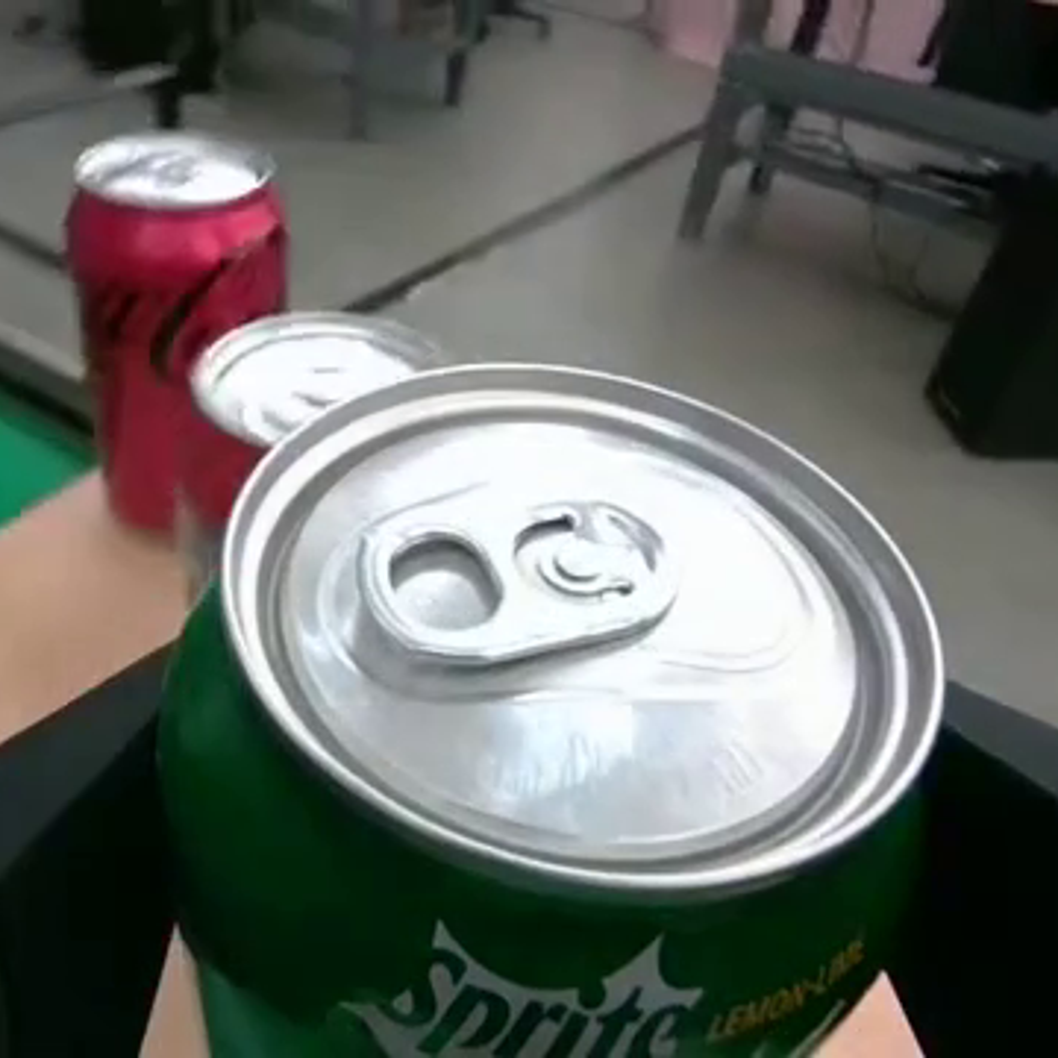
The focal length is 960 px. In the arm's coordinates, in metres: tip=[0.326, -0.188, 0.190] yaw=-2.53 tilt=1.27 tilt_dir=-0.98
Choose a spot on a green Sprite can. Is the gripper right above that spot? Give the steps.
Green Sprite can: at (551, 700)
Spot straight below the gripper: (530, 686)
Offset right in the picture ≈ -0.005 m (as if seen from straight overhead; perspective puts the point's pixel right of the landing spot)
Offset up in the picture ≈ -0.028 m
Picture right, in the arm's axes = (cos(yaw), sin(yaw)) = (cos(-2.53), sin(-2.53)) = (-0.819, -0.574)
Picture up, in the arm's axes = (-sin(yaw), cos(yaw)) = (0.574, -0.819)
Move = offset right × picture right + offset up × picture up = -0.005 × (-0.819, -0.574) + (-0.028) × (0.574, -0.819) = (-0.012, 0.026) m
New position = tip + move = (0.326, -0.188) + (-0.012, 0.026) = (0.314, -0.162) m
Length of the move = √((-0.012)² + 0.026²) = 0.029 m
Lined up (within 0.02 m)? 0.029 ≥ 0.02, so no
